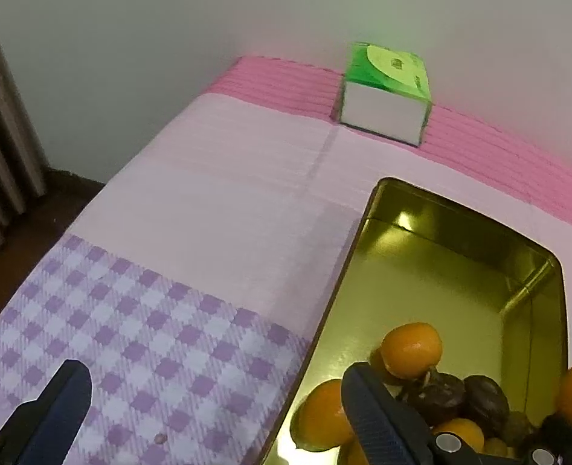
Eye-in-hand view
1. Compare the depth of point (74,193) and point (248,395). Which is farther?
Point (74,193).
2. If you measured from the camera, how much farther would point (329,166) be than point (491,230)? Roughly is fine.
8 centimetres.
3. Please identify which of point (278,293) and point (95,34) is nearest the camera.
Point (278,293).
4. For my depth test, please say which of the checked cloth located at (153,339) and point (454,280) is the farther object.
Point (454,280).
